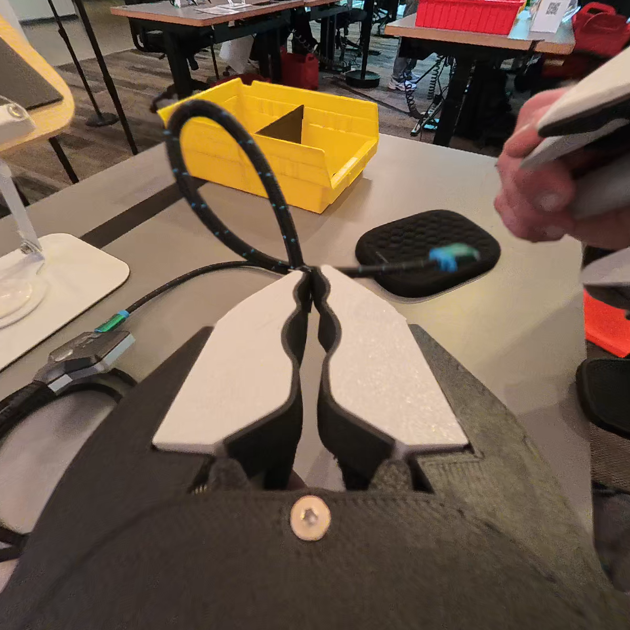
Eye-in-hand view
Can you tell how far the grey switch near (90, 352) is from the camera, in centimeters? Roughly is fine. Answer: 26 centimeters
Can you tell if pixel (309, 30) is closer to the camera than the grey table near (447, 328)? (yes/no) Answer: No
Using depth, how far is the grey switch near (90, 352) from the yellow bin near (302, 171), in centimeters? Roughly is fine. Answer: 33 centimeters
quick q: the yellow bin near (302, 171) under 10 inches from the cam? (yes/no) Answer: No
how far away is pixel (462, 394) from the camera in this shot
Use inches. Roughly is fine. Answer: 3 inches
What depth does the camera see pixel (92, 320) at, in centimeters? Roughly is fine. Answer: 35 centimeters
